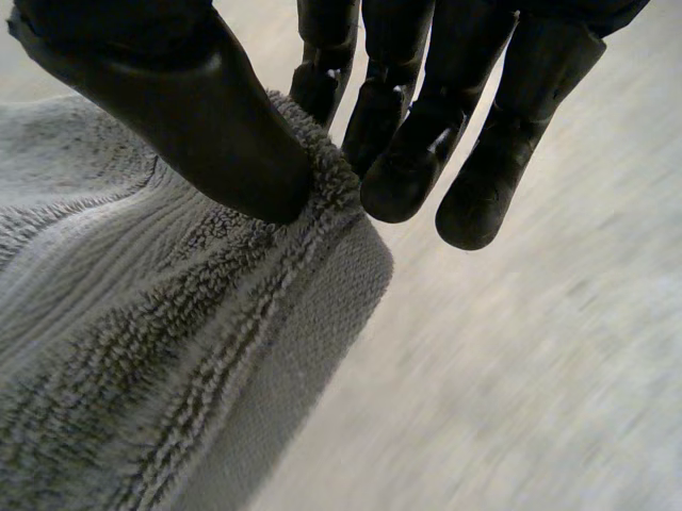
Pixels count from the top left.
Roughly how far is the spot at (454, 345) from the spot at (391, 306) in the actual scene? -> 91 mm.
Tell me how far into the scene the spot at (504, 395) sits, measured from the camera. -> 502 mm.
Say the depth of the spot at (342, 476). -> 458 mm.
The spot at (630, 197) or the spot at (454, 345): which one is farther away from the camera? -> The spot at (630, 197).
